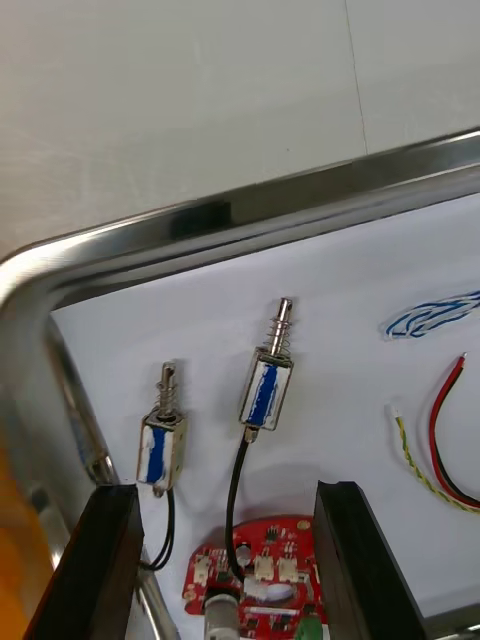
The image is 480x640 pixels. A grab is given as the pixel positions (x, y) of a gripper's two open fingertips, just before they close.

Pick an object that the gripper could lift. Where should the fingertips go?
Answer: [[113, 455], [209, 464]]

